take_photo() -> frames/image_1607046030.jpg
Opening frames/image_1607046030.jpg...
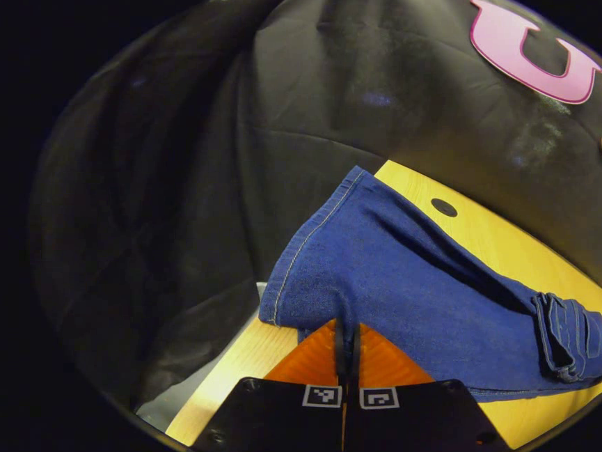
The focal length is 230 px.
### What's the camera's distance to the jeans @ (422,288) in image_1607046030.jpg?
About 178 mm.

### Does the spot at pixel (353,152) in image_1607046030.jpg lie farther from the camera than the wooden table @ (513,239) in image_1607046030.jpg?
Yes.

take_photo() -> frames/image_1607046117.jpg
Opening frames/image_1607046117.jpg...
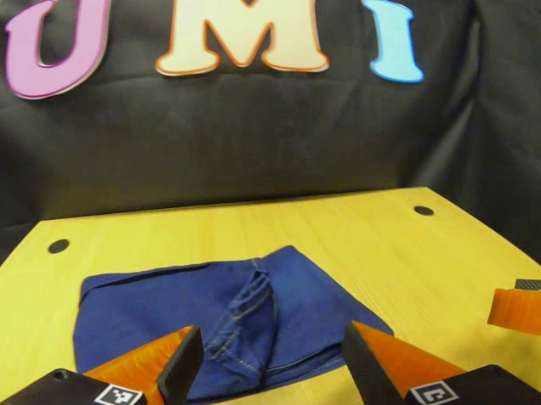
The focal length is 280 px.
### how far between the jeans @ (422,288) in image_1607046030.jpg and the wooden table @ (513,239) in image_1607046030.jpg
About 334 mm.

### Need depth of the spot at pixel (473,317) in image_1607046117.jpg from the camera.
About 280 mm.

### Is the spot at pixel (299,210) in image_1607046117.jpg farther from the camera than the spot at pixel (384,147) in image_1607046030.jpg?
Yes.

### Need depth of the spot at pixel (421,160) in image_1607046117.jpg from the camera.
About 669 mm.

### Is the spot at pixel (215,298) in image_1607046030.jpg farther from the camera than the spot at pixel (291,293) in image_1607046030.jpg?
Yes.

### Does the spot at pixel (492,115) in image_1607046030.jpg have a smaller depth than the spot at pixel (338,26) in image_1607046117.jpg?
Yes.

